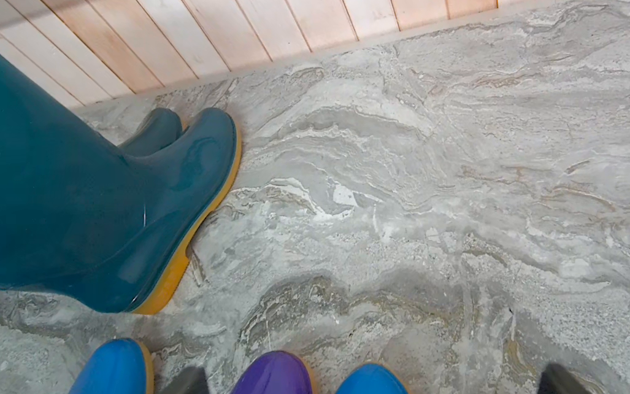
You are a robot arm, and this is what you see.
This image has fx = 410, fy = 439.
Tell me how far into the scene pixel (x=343, y=2) sits, measured from the camera.
541 mm.
ok so pixel (x=327, y=393) and pixel (x=72, y=105), which one is further away from the camera in this shot
Pixel (x=72, y=105).
between pixel (x=118, y=297) and pixel (x=619, y=186) which is further from camera
Pixel (x=118, y=297).
i need the depth for pixel (x=69, y=272)
428 mm.
Is the camera more than 900 mm away from pixel (x=484, y=108)? (Y/N)
N.
